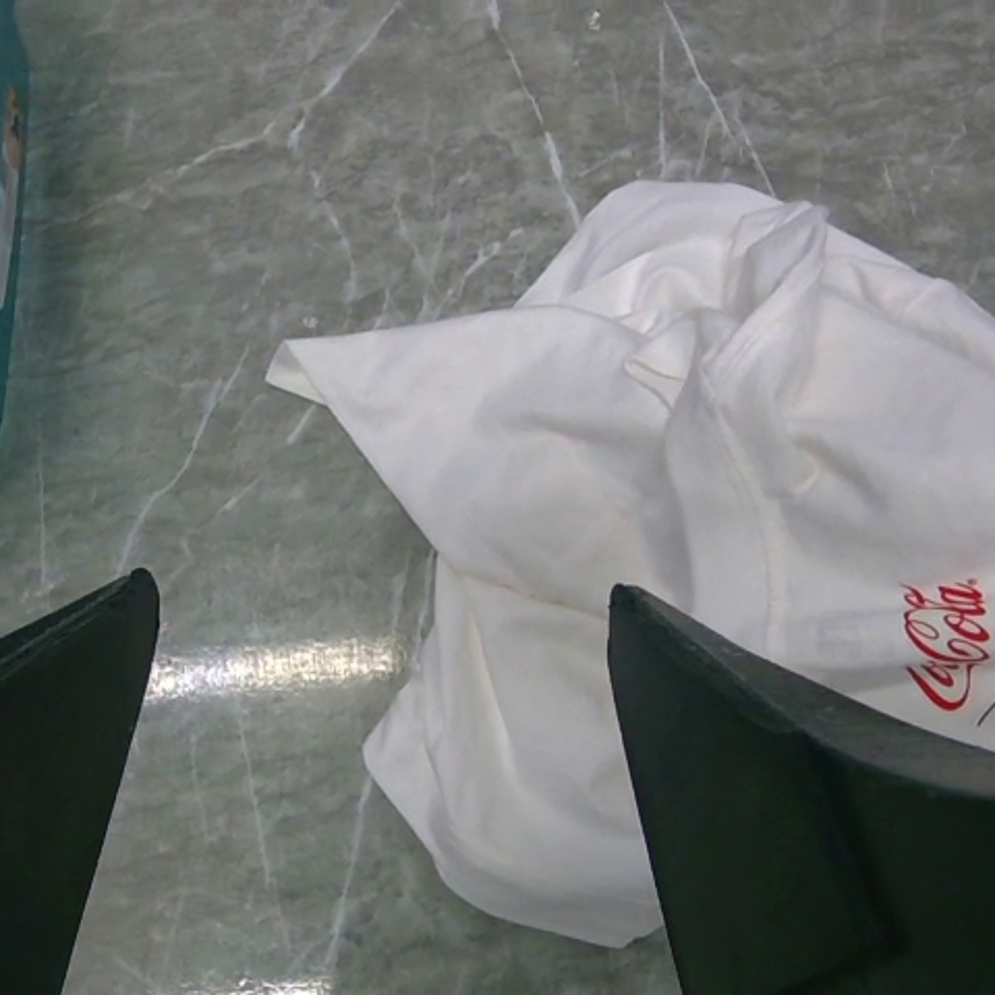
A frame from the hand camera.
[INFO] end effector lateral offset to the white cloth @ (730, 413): Right by 10.6 centimeters.
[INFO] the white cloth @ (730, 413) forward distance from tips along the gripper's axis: 10.6 centimeters.
